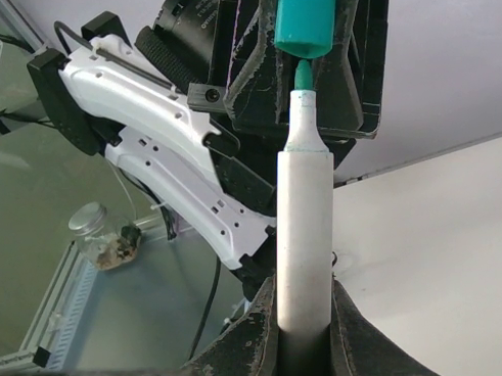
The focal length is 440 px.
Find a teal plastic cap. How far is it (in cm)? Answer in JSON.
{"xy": [308, 26], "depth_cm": 9.4}
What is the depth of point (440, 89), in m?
0.725
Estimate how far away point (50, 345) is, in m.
0.764
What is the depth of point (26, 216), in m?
1.138
